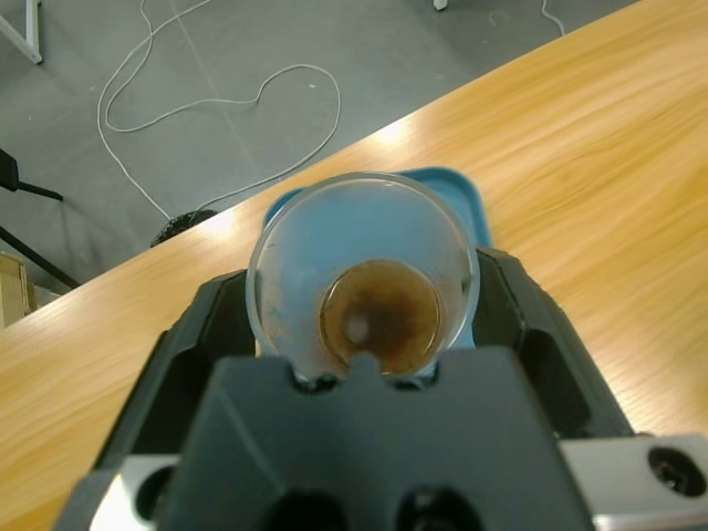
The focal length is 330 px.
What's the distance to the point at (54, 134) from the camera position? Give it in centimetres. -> Around 152.8 centimetres
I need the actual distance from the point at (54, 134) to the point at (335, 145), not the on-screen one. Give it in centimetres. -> Around 140.9 centimetres
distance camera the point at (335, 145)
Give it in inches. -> Around 49.1 inches
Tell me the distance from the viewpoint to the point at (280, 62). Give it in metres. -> Around 1.455 metres
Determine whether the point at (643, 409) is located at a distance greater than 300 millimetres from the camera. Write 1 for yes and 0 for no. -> 0
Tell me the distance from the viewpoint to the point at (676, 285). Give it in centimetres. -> Around 21.8 centimetres
